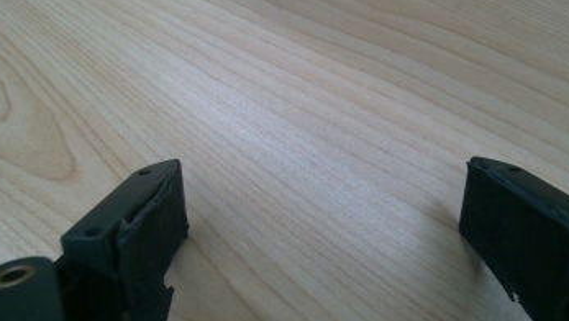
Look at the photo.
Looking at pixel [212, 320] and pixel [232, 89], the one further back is pixel [232, 89].
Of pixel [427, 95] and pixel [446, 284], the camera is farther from pixel [427, 95].
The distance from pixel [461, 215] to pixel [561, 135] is 5 cm.
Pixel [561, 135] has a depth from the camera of 12 cm.
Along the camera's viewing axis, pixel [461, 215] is 10 cm out.
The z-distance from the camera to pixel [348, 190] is 11 cm.
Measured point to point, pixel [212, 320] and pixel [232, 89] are 8 cm apart.
